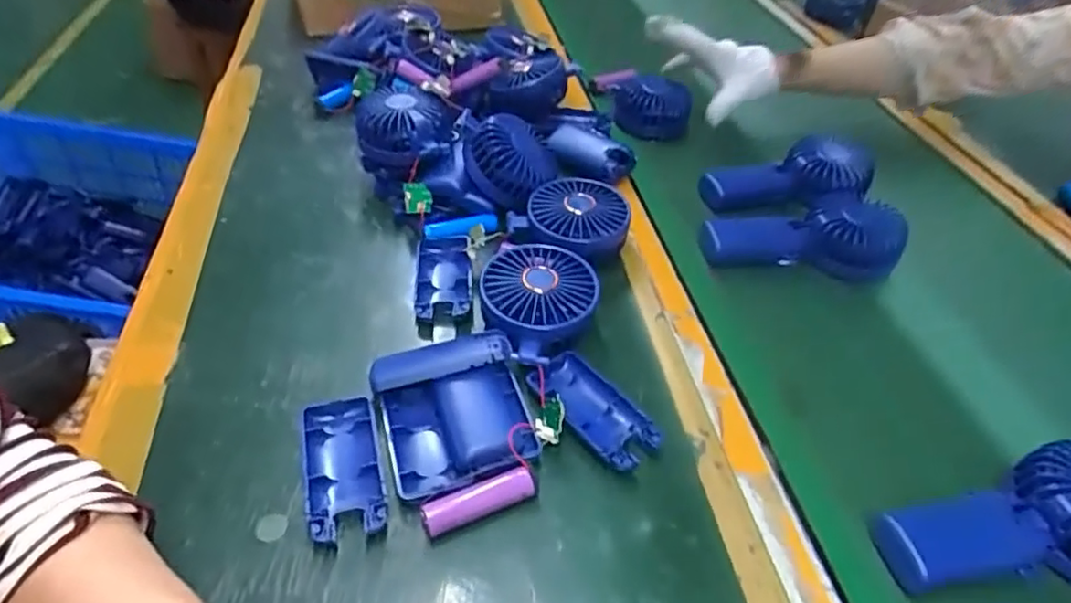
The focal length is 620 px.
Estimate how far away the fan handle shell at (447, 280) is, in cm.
49.8
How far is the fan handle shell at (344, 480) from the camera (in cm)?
37.3
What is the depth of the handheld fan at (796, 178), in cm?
62.1
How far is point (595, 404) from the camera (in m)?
0.401
